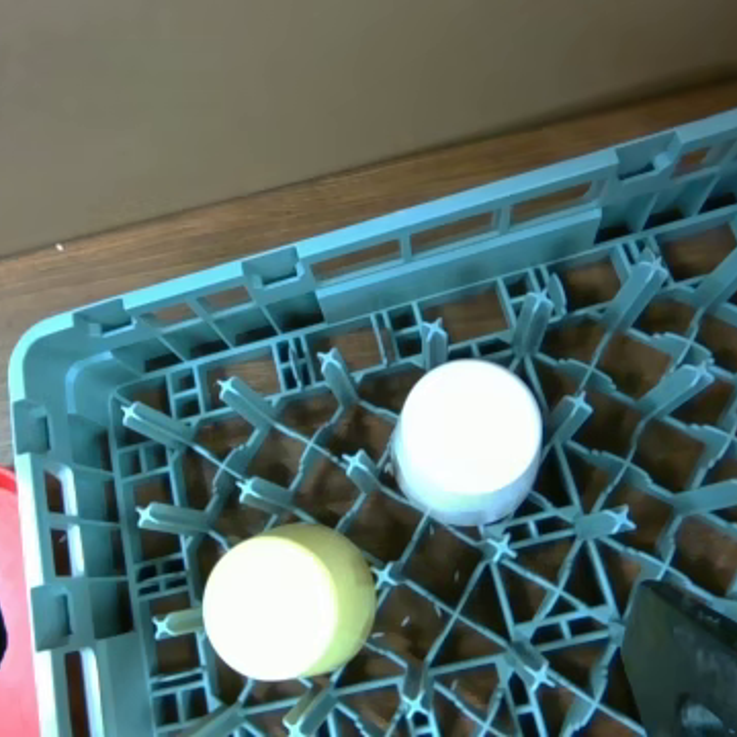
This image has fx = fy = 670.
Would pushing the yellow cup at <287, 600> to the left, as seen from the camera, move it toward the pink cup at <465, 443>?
No.
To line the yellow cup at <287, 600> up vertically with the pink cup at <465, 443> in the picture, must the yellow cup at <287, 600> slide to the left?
No.
